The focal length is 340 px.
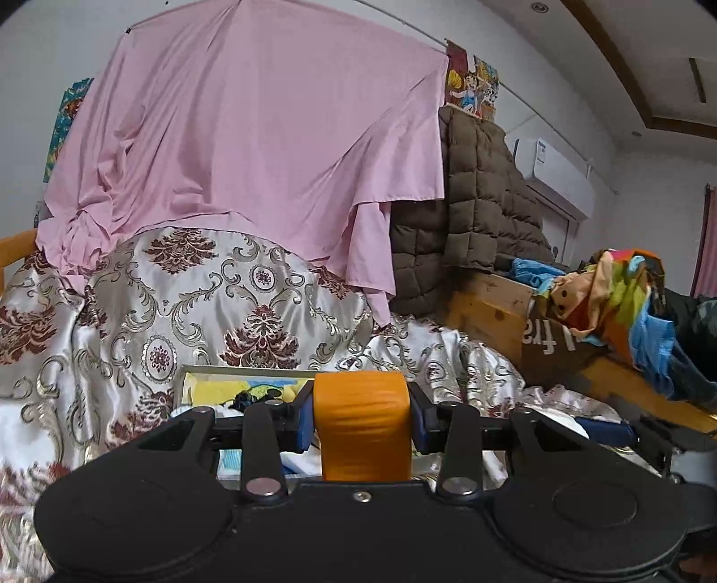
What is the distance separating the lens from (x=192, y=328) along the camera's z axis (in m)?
0.56

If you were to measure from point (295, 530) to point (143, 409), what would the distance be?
45.4 cm

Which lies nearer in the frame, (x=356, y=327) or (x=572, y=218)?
(x=356, y=327)

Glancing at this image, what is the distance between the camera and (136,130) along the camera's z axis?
772 mm

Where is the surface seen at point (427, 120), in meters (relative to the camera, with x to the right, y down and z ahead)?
(0.195, -0.574, 0.891)

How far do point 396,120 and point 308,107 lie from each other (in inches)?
12.53

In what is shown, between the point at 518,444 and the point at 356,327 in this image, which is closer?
the point at 518,444

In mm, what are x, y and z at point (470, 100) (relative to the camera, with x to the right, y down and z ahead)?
(520, -1006, 1331)

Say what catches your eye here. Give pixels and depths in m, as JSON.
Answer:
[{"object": "brown quilted blanket", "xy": [483, 189], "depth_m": 0.822}, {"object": "satin brocade cloth", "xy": [215, 296], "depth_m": 0.616}, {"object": "open box", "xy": [244, 371], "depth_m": 0.558}, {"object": "pink sheet", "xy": [251, 135], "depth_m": 0.945}]

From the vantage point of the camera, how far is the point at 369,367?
0.70 m

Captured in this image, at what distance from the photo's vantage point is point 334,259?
1042 mm

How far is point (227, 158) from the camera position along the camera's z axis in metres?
0.92

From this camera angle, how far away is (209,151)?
879 mm

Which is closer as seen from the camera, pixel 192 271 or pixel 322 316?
pixel 192 271

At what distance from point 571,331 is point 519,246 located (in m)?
0.46

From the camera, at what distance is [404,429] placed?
0.12 meters

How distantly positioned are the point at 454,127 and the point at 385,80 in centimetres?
45.9

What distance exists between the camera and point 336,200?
108.9 cm
